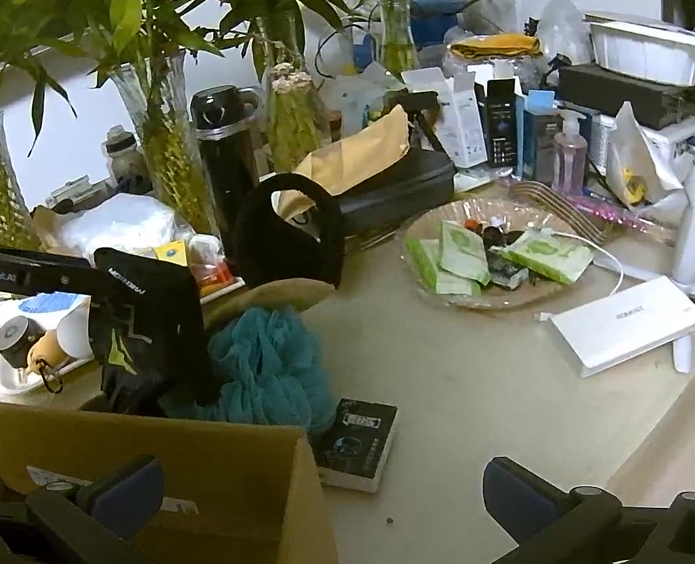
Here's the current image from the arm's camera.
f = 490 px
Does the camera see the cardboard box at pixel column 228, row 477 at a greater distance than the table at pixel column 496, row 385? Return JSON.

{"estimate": false}

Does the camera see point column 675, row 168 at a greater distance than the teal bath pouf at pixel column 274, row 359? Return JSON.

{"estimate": true}

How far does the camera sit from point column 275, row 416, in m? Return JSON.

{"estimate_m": 0.300}

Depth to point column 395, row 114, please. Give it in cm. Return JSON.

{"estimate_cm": 60.0}

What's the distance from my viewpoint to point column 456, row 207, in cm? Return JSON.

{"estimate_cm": 63.4}

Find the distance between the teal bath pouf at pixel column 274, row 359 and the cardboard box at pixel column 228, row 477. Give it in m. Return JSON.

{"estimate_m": 0.128}

